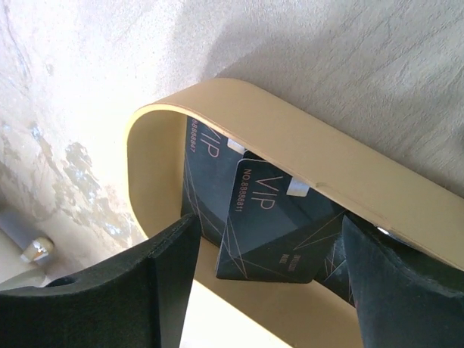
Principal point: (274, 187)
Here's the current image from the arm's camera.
Q1. Describe the black card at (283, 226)'s position with the gripper's fingertips as the reference point: three values x, y, z in centimetres, camera axes x right, y down, z forward.
A1. (0.6, 0.4, 0.7)

